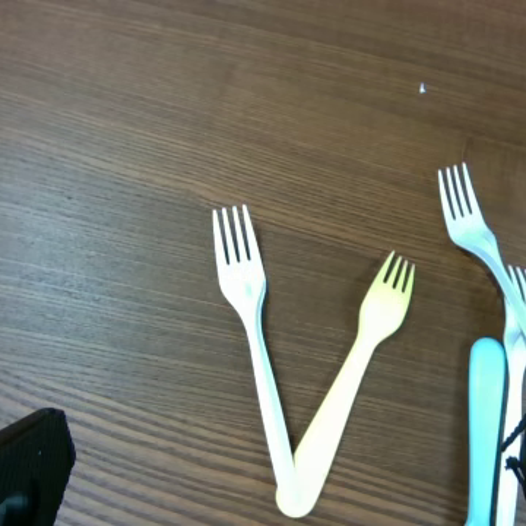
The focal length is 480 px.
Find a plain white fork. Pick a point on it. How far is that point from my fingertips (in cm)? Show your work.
Where the fingertips would meet: pixel (294, 432), depth ~ 9.5 cm
Plain white fork: pixel (241, 272), depth ~ 27.5 cm
Forward = object depth - fingertip depth = 27.5 - 9.5 = 18.0 cm
Right of the fingertips ~ -3.2 cm
Down from the fingertips ~ -2.9 cm
Straight-line distance = sqrt(forward**2 + right**2 + down**2) = sqrt(18.0**2 + (-3.2)**2 + (-2.9)**2) = 18.5 cm
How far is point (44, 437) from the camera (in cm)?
8.6
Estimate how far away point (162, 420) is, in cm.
25.6
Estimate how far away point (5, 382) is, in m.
0.25
